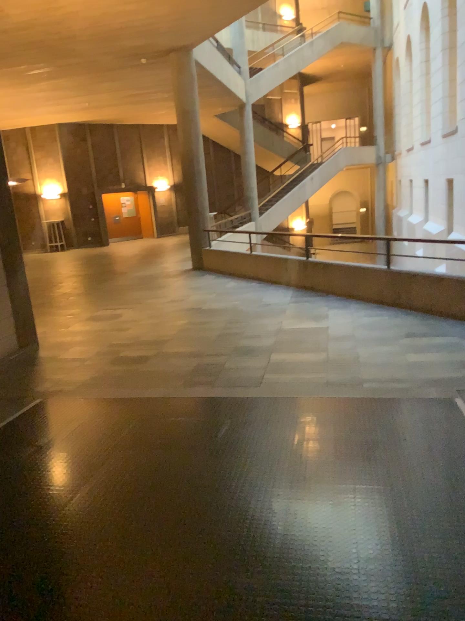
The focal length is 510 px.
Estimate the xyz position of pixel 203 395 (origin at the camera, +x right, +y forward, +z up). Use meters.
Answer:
(-0.25, 4.52, -0.81)

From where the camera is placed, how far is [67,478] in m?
3.13

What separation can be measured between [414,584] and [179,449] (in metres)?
1.77

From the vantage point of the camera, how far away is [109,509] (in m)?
2.75

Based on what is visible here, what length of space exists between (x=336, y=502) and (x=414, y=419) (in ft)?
4.14

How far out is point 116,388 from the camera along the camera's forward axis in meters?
4.80

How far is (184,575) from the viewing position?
2.21 meters

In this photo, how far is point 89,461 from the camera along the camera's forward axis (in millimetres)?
3338

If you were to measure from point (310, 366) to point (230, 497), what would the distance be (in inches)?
92.0

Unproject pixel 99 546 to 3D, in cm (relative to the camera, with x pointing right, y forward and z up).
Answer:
(-64, 245, -116)

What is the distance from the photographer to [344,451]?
10.6 ft

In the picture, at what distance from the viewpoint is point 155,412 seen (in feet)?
13.6

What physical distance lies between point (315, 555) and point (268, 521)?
34 centimetres

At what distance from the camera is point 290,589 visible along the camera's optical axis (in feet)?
6.80

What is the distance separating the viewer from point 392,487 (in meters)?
2.79

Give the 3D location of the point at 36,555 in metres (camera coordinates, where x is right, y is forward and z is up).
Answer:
(-0.93, 2.42, -1.20)
